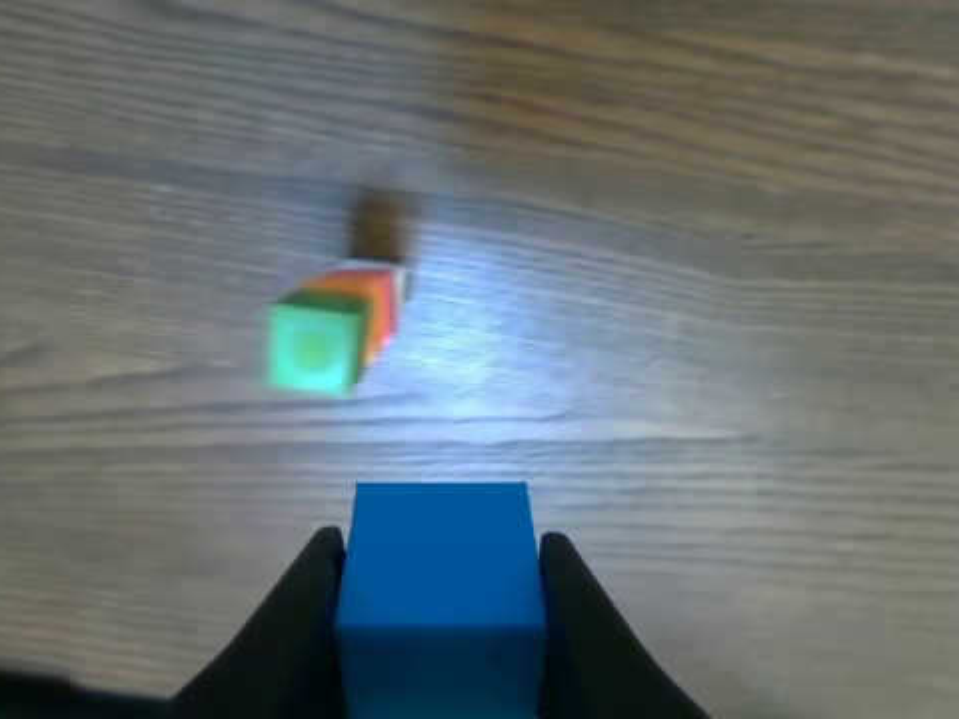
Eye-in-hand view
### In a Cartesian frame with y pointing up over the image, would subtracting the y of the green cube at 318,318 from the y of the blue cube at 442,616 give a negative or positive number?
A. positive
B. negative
B

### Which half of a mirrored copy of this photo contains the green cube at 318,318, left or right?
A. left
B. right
B

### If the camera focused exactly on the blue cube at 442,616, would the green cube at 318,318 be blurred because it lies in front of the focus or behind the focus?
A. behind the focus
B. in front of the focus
A

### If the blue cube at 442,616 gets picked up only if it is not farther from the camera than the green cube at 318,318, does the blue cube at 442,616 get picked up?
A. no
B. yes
B

